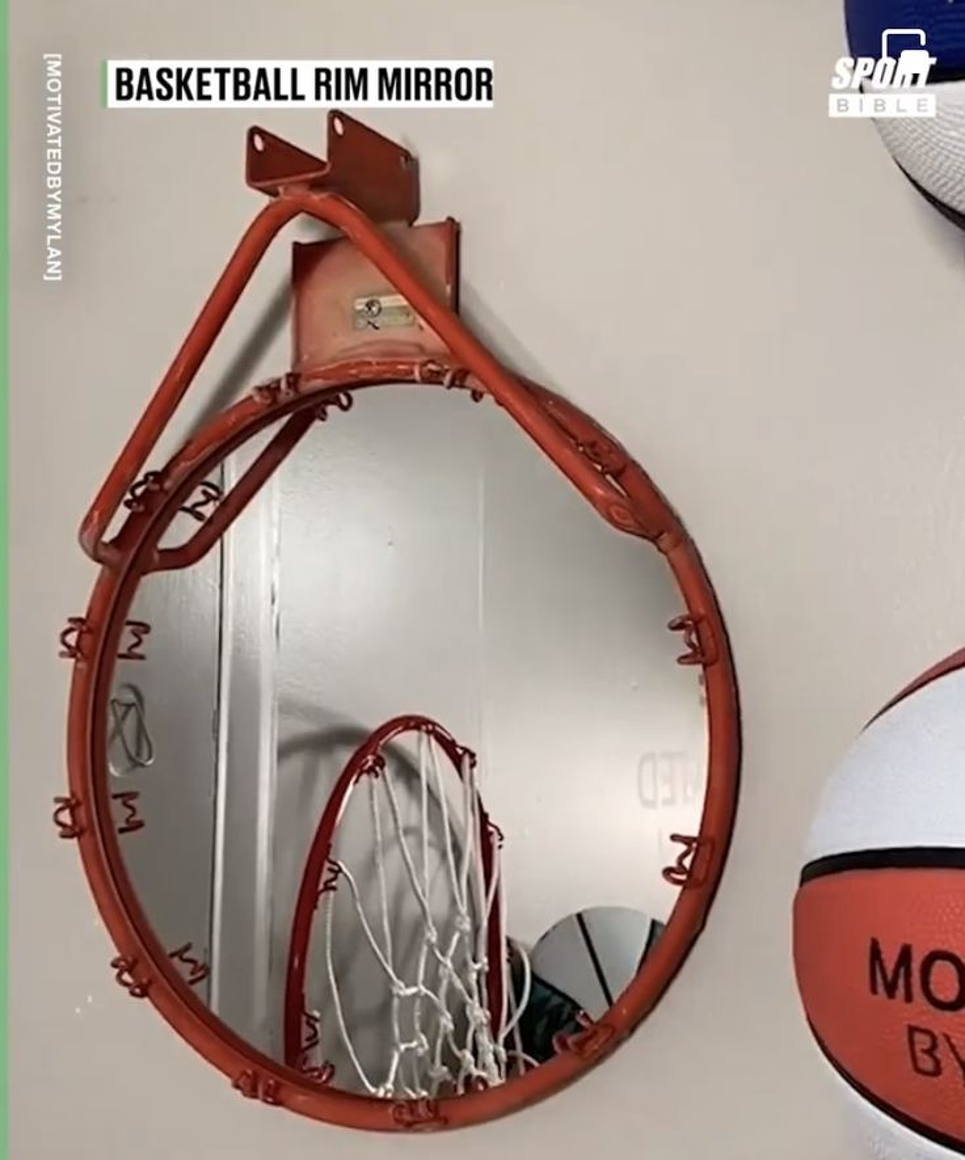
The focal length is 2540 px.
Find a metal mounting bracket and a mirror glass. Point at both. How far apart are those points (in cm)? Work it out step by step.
Metal mounting bracket: pixel (342, 169), depth ≈ 161.4 cm
Mirror glass: pixel (426, 827), depth ≈ 160.2 cm
Offset across the image ≈ 42.1 cm
Depth offset = 161.4 − 160.2 = 1.2 cm
Total distance = √(offset across the image² + depth offset²) = √(42.1² + 1.2²) = 42.1 cm
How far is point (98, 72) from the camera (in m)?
1.751
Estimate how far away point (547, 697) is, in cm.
158.7
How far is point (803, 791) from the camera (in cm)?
154.8
